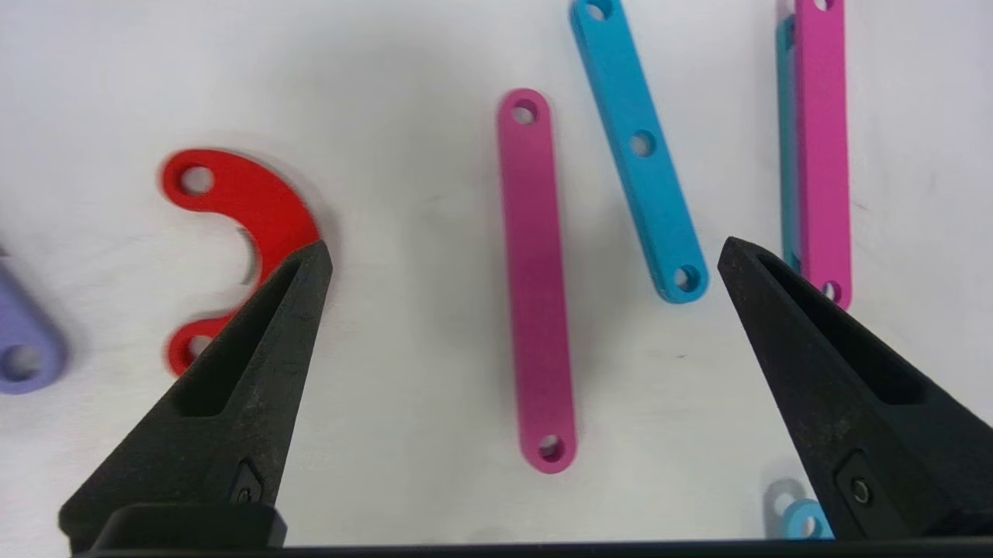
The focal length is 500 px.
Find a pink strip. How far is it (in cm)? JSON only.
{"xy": [535, 280], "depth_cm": 16.6}
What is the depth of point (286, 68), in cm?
15.9
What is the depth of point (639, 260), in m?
0.183
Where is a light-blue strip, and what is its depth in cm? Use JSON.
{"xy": [640, 147], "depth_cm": 18.1}
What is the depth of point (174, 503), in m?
0.061
